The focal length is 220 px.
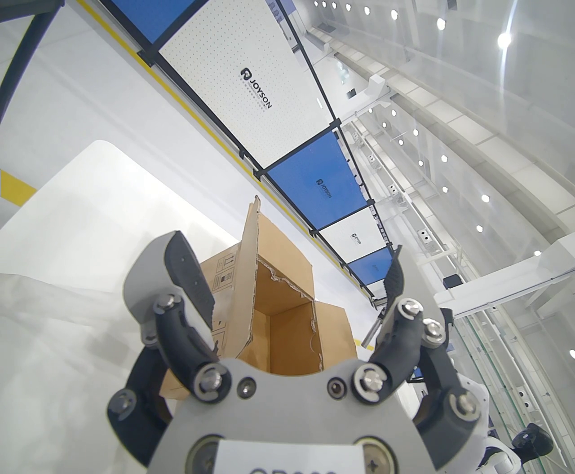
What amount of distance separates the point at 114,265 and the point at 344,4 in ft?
31.417

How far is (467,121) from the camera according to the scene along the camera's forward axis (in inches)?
197.21

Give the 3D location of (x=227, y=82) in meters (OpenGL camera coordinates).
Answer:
(-0.607, 1.460, -1.957)

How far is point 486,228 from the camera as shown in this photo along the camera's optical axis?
5548mm

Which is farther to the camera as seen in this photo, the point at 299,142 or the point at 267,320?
the point at 299,142

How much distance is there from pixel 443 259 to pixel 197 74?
6988 millimetres

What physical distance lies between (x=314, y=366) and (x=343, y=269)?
4068 mm

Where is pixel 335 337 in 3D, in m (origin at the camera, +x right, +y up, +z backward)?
(0.119, -0.271, -0.576)

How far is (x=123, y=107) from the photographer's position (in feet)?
4.268

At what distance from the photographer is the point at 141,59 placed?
5.405 feet

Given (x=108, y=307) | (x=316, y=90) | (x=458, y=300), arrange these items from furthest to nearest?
1. (x=458, y=300)
2. (x=316, y=90)
3. (x=108, y=307)

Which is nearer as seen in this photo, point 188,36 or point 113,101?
point 113,101

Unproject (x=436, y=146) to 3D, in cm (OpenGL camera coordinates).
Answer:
(412.4, 261.6, -595.7)

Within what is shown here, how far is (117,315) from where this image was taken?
12.80 inches

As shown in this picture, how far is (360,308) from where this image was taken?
4.244m

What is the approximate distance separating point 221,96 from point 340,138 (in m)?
1.348

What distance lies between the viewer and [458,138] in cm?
523.6

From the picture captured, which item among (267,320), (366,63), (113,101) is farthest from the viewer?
(366,63)

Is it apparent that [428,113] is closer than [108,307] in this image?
No

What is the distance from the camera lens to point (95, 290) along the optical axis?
1.023ft

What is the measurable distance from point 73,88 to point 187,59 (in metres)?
1.093

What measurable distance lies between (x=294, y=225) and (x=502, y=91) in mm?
5094

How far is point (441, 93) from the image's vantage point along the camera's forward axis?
5.316 m
